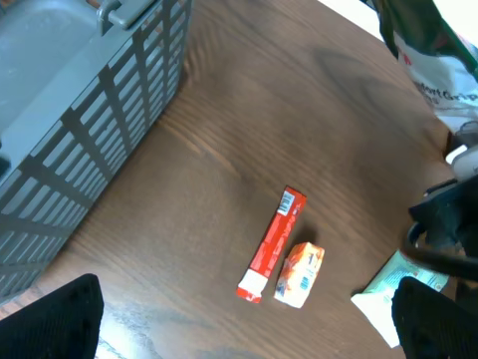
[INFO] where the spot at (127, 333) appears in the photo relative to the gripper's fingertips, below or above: Below.
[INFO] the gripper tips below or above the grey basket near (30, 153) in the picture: Below.
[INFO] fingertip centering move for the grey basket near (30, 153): 5.0 inches to the left, 0.2 inches up.
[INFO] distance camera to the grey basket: 7.4 inches.
